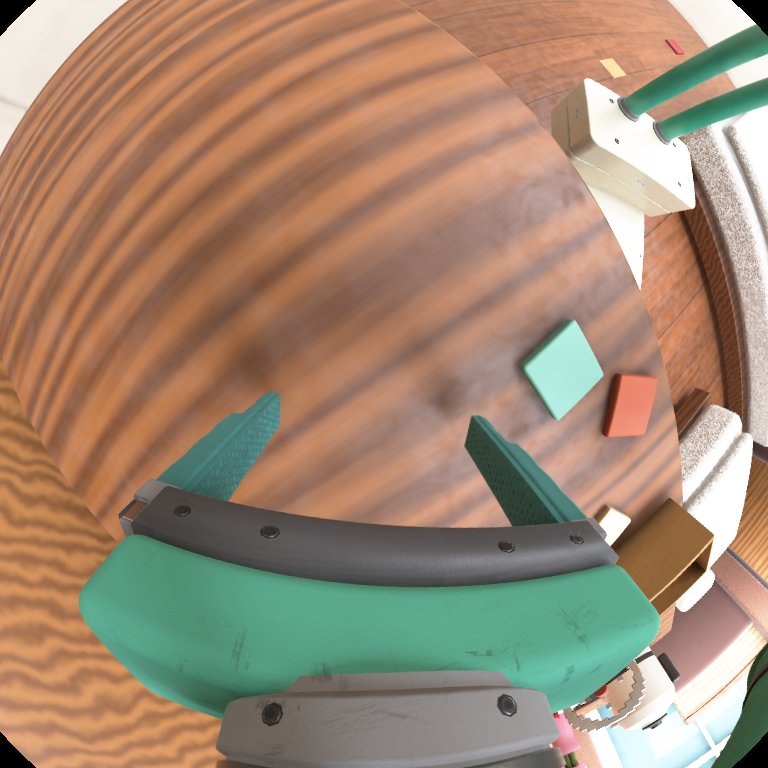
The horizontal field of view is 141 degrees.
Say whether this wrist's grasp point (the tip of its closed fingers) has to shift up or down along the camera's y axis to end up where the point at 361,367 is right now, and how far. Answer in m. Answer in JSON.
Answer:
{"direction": "up", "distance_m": 0.037}

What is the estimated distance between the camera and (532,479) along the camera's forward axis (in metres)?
0.12

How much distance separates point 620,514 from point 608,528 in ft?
0.07

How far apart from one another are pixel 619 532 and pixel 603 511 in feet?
0.18

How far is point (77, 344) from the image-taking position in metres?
0.21

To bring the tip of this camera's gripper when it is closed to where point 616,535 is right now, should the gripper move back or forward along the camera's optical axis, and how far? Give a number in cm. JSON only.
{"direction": "forward", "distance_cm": 7.1}

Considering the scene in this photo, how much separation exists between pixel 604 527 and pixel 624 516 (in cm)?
3.4

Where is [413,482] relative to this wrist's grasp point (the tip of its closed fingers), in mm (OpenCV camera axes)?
(31, 58, 48)

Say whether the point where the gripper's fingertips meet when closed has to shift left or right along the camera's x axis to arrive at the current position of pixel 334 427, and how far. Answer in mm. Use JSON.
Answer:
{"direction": "left", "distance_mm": 33}

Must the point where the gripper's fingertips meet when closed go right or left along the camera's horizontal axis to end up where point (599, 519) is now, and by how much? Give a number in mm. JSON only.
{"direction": "right", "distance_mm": 250}

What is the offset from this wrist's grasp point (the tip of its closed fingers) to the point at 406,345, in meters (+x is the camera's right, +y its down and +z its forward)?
(0.022, -0.053, 0.018)

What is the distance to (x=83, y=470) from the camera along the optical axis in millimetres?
247

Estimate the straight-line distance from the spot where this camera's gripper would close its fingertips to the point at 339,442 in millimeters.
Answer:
51

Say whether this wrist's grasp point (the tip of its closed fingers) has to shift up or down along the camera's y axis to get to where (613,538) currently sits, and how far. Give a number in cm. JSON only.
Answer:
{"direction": "down", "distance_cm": 16.6}

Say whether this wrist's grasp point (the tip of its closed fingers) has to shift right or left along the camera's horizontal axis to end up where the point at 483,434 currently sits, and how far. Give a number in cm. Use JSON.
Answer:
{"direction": "right", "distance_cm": 6.6}

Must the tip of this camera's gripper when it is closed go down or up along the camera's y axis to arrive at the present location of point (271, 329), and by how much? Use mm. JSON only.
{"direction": "up", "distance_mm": 65}

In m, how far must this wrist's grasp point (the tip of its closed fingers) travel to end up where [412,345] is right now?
0.06

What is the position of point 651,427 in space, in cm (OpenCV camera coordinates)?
(29.6, 4.8, 25.4)

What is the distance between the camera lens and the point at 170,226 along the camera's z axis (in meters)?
0.19

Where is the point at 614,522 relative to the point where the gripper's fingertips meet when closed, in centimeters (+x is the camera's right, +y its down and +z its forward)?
(27.6, 13.7, 6.4)
